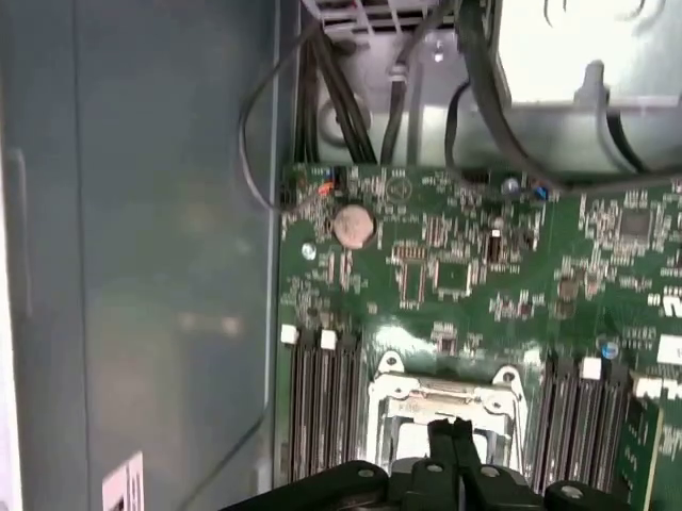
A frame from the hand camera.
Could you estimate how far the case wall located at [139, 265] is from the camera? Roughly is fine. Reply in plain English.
About 0.12 meters.

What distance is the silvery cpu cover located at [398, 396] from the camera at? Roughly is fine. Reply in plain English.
Close to 0.20 meters.

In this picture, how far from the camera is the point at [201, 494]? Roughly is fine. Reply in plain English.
It's roughly 0.16 meters from the lens.

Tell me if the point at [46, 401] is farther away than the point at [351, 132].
no

